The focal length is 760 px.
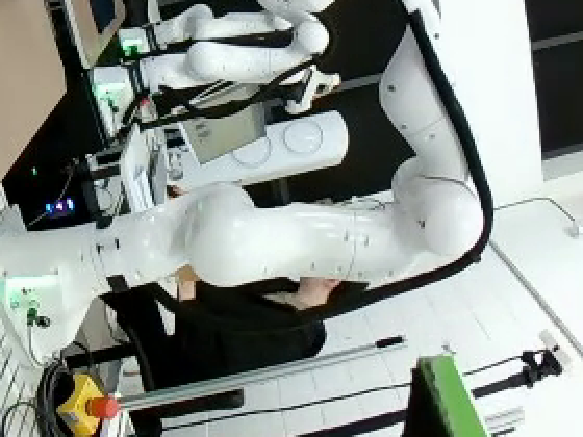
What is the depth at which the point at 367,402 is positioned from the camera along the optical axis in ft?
13.184

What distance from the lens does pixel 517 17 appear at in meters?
4.927

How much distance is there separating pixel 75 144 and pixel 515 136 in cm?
390.3

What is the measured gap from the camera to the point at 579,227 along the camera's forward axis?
4.856 m

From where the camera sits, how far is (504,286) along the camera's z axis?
4575 millimetres

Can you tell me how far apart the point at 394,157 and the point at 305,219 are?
15.080 feet

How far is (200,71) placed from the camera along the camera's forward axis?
7.107 feet

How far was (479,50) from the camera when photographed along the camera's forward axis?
499.1cm

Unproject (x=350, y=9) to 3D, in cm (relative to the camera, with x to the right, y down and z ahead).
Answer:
(42.9, -144.4, 510.3)

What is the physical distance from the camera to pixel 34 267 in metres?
1.056

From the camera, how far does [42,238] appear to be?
109.0 centimetres

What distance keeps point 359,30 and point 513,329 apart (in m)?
2.325

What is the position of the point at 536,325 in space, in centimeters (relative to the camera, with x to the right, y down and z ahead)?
(138.5, 61.2, 409.9)

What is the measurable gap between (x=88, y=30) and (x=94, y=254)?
1270 millimetres

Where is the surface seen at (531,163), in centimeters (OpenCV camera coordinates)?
(178.0, -38.5, 538.0)

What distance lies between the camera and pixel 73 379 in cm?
118.6

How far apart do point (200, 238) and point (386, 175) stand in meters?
4.678

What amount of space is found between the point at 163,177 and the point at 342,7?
2.715 m
